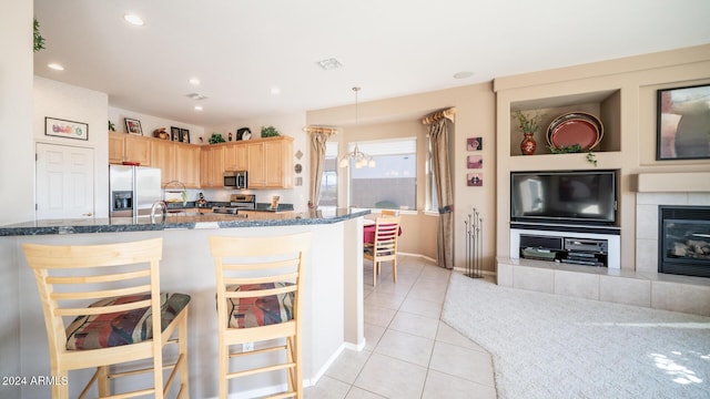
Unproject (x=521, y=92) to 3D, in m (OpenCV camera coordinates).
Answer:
(2.37, -1.52, 3.52)

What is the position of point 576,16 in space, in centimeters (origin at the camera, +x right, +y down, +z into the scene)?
(208, -172, 232)

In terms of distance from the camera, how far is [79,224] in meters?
1.29

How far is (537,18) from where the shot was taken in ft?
7.70

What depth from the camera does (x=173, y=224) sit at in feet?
4.28

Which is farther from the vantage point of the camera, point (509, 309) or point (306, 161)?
point (306, 161)

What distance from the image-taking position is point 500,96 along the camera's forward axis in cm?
362

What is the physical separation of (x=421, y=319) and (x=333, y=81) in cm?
336

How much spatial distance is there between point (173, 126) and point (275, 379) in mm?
6050

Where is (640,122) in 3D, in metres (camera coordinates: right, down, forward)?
(3.57, -0.96, 3.09)

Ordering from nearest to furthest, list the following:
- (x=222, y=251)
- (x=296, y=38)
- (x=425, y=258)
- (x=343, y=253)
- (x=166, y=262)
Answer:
(x=222, y=251), (x=166, y=262), (x=343, y=253), (x=296, y=38), (x=425, y=258)

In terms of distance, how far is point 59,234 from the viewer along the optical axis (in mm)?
1216

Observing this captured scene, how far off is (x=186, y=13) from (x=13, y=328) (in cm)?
255

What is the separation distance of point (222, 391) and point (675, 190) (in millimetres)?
4672

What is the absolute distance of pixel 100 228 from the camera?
4.01ft

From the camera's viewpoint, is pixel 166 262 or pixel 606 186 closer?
pixel 166 262

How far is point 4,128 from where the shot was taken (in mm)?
1427

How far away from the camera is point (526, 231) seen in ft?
11.7

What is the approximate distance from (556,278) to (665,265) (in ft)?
4.02

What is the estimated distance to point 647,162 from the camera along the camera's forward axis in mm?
3064

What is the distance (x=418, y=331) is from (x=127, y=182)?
517 cm

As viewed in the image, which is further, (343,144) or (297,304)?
(343,144)

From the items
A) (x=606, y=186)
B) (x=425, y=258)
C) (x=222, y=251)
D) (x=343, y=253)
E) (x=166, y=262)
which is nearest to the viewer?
(x=222, y=251)
